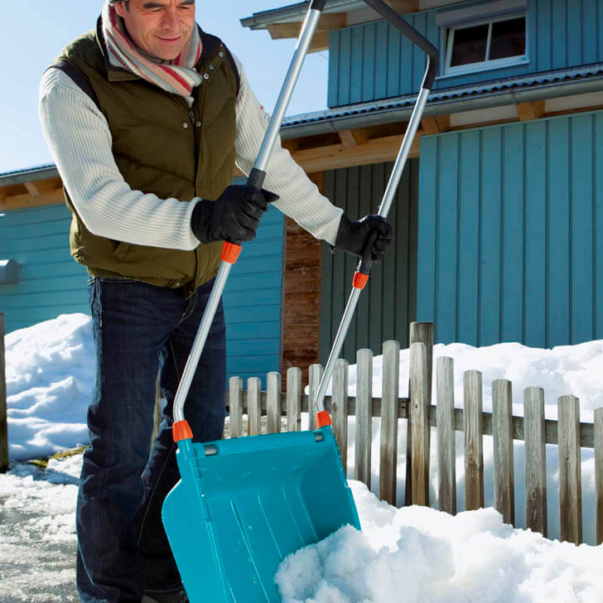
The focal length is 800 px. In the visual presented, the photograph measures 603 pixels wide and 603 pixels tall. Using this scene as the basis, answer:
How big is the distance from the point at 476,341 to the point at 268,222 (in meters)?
3.09

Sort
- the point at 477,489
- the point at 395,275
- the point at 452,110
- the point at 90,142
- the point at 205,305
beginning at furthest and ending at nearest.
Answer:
the point at 395,275
the point at 452,110
the point at 477,489
the point at 205,305
the point at 90,142

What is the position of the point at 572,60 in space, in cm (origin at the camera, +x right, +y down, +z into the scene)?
(292, -260, 857)

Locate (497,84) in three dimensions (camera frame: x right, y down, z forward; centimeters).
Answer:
(175, -194, 711)

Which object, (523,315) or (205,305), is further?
(523,315)

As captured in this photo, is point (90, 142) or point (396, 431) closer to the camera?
point (90, 142)

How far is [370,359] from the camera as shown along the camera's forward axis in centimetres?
413

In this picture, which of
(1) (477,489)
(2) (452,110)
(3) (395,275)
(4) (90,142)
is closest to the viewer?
(4) (90,142)

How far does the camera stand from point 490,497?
3699 millimetres

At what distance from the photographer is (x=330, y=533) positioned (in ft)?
7.61

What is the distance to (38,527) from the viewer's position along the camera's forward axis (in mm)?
4074

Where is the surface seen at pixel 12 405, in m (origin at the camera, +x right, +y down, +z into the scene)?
(-2.96, 1.07, 8.29)

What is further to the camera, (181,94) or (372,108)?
(372,108)

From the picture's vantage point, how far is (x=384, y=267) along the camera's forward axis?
10.7m

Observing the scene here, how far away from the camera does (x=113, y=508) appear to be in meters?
2.20

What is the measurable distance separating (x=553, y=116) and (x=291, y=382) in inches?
156

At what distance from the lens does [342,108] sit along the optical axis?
9897 mm

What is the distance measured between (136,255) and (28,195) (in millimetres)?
9909

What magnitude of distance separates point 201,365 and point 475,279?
17.2 ft

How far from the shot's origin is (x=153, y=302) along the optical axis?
2.32 m

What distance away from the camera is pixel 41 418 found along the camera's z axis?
312 inches

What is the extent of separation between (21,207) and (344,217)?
9812mm

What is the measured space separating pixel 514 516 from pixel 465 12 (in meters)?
7.29
